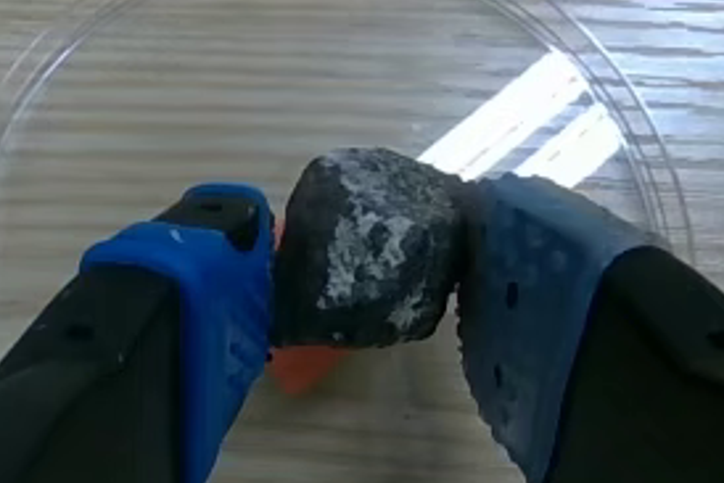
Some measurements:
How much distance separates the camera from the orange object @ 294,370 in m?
It's about 0.135 m away.
